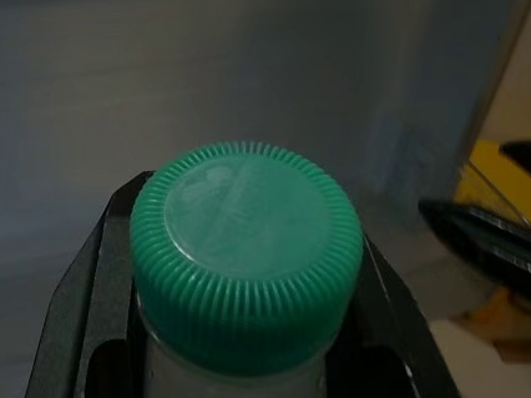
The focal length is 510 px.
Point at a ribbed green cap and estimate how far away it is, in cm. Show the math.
Pixel: (247, 236)
Opposite edges: (246, 142), (246, 374)
Size in pixels = 374 - 142 = 232 px
Real size ~ 3.2 cm
Distance = focal length * real size / size in pixels = 510 * 3.2 / 232 = 7.0 cm
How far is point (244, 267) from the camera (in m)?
0.062
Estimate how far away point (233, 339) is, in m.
0.061
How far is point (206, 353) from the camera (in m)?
0.063
